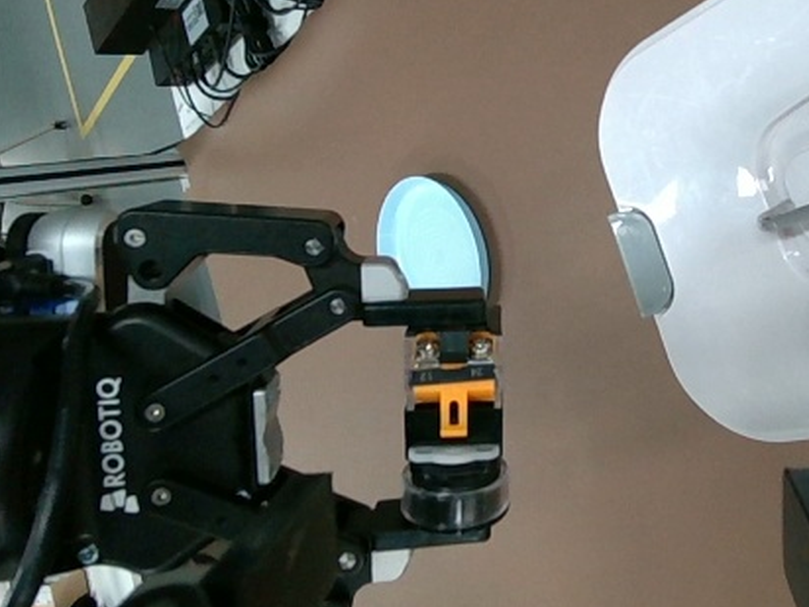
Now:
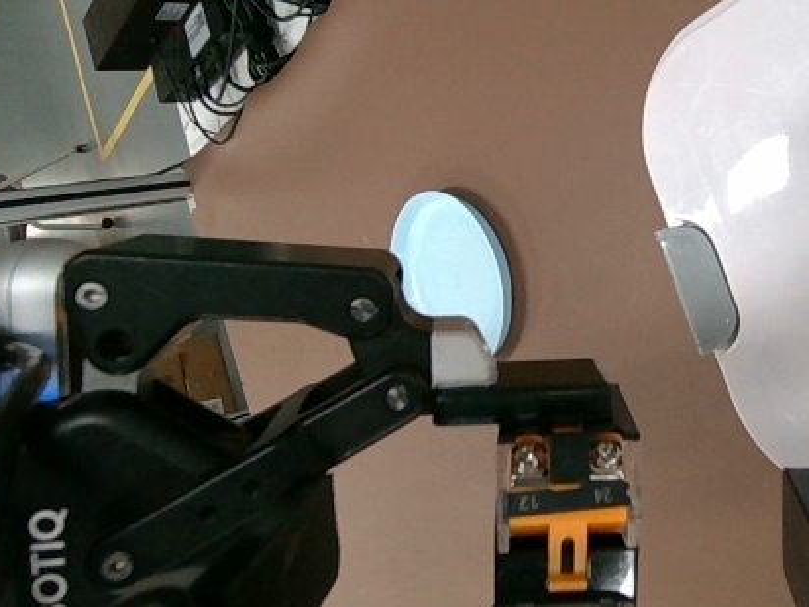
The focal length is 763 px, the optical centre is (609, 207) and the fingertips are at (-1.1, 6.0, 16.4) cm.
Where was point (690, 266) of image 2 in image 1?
[635, 244]
